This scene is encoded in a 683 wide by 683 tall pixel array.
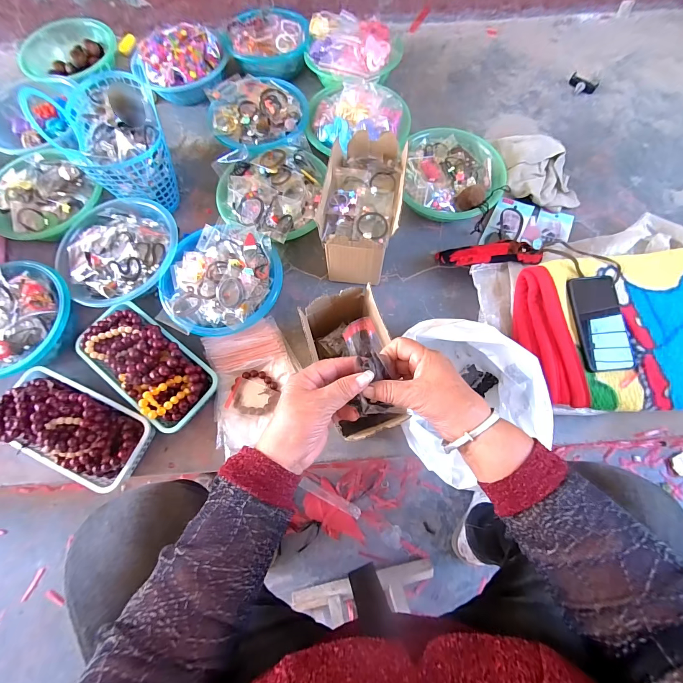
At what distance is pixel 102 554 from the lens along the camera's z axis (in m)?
0.29

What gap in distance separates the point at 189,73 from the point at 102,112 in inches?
10.05

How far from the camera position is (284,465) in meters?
0.29

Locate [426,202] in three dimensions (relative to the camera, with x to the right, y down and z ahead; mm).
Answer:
(174, -283, 669)

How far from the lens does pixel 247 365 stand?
1.966 feet

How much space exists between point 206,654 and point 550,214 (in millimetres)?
920

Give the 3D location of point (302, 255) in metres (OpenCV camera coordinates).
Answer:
(-0.087, -0.191, 0.727)

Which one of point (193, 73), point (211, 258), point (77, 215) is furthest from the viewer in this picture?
point (193, 73)

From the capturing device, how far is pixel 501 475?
27.6cm

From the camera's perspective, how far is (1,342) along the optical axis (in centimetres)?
57.6

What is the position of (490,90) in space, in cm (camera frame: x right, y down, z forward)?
(40.0, -67.5, 88.3)

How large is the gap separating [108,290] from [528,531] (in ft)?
2.40

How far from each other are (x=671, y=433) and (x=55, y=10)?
177.8cm

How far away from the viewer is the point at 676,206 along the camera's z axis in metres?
0.76

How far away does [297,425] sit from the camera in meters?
0.29

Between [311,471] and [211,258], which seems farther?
[311,471]

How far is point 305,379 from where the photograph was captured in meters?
0.32

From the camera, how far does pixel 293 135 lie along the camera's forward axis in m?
0.70

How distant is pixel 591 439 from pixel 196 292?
77.0 cm

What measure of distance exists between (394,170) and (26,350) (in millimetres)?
726

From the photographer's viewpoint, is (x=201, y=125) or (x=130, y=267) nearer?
(x=130, y=267)

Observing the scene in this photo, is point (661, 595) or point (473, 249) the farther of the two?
point (473, 249)

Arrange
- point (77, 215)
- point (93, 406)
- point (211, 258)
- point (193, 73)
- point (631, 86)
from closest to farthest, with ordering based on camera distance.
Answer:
point (93, 406) → point (211, 258) → point (77, 215) → point (193, 73) → point (631, 86)
